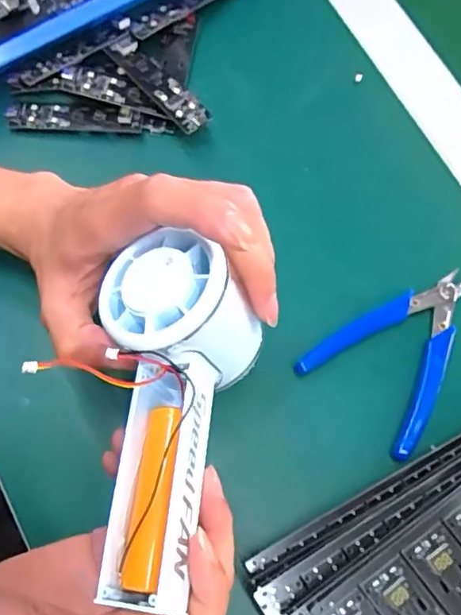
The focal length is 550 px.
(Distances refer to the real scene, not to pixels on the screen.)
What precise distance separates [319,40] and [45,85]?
195mm

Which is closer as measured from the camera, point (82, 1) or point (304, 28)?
point (82, 1)

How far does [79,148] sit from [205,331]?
228 mm

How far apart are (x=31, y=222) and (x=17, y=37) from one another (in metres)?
0.17

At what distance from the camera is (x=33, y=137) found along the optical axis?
0.38 m

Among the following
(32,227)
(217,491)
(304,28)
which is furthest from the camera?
(304,28)

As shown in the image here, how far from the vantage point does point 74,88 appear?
37.9 centimetres

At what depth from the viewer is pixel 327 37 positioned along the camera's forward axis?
0.42m

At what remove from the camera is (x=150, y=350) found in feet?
0.69

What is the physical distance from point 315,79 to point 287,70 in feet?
0.07

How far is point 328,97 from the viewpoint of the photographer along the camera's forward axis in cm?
41.0

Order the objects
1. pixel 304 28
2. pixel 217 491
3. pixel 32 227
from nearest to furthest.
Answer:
pixel 217 491
pixel 32 227
pixel 304 28

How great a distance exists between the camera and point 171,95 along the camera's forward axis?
380mm

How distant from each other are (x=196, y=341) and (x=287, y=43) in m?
0.29

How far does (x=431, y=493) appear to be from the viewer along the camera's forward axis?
0.28 m

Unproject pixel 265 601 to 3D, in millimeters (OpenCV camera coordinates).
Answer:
(16, 143, 255)

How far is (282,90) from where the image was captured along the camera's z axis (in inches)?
16.05

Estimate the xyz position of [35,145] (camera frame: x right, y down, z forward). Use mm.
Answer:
(-138, -111, 382)

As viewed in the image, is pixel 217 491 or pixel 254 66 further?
pixel 254 66

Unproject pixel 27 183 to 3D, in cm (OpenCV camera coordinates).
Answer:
(-11.3, -6.7, 30.0)

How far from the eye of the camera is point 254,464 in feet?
1.07

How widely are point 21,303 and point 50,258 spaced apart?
8.8 centimetres
